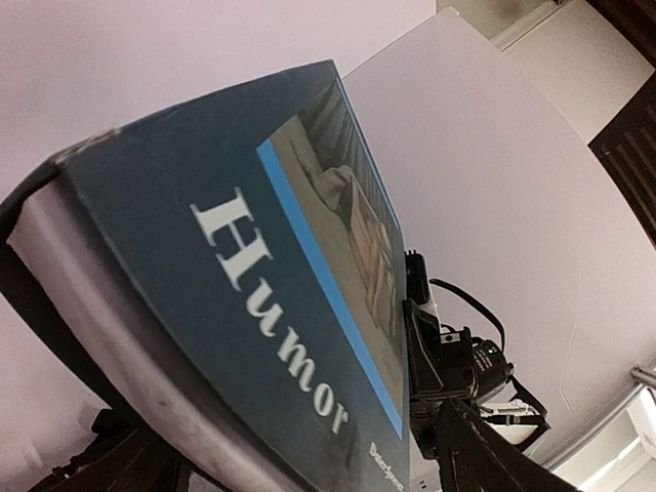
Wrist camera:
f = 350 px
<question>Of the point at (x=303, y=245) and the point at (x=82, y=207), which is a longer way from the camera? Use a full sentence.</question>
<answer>Between the point at (x=303, y=245) and the point at (x=82, y=207), the object deeper in the scene is the point at (x=303, y=245).</answer>
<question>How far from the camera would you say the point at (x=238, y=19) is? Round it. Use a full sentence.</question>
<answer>The distance between the lens and the point at (x=238, y=19) is 18 in.</answer>
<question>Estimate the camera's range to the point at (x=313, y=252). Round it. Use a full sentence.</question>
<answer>The point at (x=313, y=252) is at a depth of 4 in.</answer>
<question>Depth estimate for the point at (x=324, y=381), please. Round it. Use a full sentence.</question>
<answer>From the viewpoint of this photo, the point at (x=324, y=381) is 3 in away.</answer>
